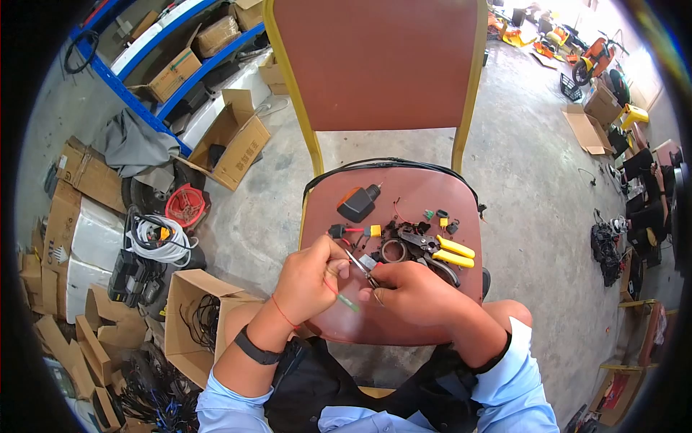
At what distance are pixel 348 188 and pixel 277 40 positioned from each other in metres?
0.350

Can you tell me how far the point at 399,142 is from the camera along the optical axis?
1021 millimetres

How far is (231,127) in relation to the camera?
3.735ft

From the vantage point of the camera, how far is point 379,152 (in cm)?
102.7

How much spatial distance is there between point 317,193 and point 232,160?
0.751 meters

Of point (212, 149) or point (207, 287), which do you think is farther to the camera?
point (212, 149)

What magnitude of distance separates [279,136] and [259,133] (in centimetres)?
12.3

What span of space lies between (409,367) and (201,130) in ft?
5.176

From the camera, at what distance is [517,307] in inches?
11.67

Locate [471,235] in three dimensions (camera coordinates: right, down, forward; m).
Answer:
(0.251, 0.032, 0.415)

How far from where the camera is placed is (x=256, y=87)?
3.911 feet

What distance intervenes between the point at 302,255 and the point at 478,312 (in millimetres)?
222

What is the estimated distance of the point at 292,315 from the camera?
10.21 inches

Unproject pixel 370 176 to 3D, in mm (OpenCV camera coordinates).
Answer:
(42, -98, 493)

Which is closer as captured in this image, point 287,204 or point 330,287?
point 330,287

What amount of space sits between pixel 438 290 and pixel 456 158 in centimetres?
39.4

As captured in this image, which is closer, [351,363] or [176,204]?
[351,363]

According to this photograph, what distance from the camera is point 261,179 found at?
1.071 meters

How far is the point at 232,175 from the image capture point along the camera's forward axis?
3.356 ft

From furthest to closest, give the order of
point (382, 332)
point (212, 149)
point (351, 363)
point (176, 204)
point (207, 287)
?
point (212, 149)
point (176, 204)
point (351, 363)
point (207, 287)
point (382, 332)

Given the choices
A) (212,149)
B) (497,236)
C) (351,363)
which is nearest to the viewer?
(351,363)

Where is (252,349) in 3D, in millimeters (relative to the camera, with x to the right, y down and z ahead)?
(-137, 178, 245)

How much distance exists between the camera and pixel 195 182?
105.9cm
